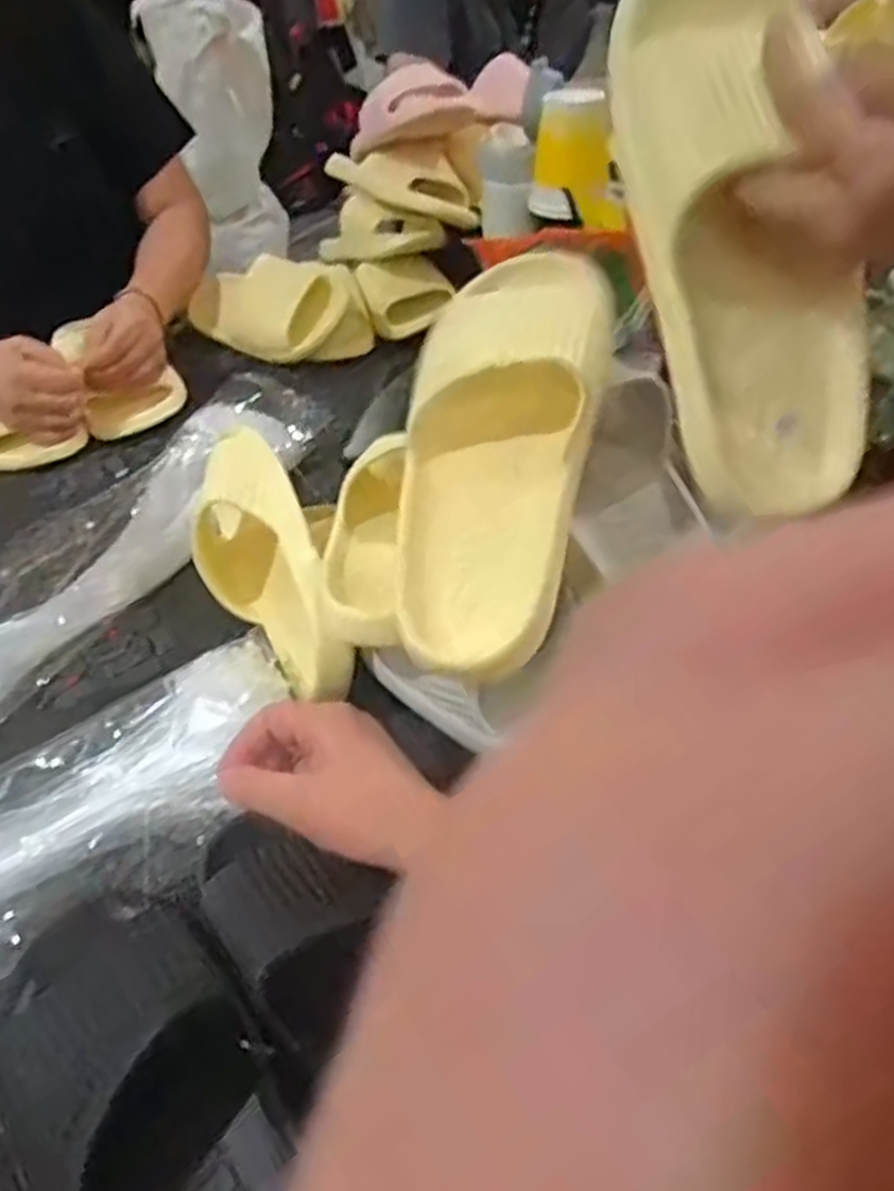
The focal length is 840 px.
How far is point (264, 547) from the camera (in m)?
0.546
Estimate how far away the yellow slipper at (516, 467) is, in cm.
45.7
